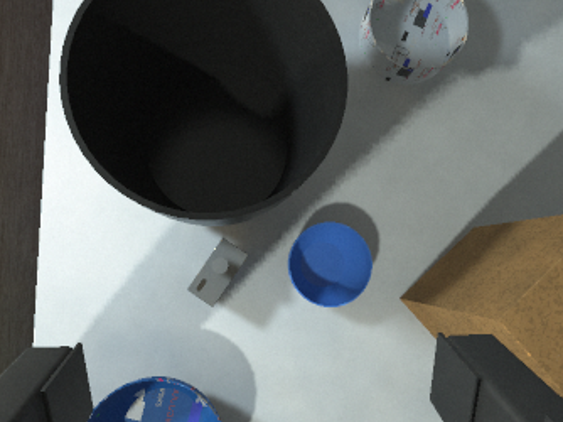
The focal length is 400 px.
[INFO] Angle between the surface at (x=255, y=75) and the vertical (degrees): 10 deg
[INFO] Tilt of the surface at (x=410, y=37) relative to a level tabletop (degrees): 0 deg
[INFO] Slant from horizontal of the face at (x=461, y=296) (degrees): 90 deg
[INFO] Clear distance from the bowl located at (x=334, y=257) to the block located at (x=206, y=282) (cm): 4.1 cm
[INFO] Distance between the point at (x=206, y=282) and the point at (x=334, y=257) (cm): 14.7 cm
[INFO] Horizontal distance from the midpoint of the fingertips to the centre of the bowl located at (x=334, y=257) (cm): 9.4 cm
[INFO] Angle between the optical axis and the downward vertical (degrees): 10 deg
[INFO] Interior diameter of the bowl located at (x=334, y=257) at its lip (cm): 8.3 cm
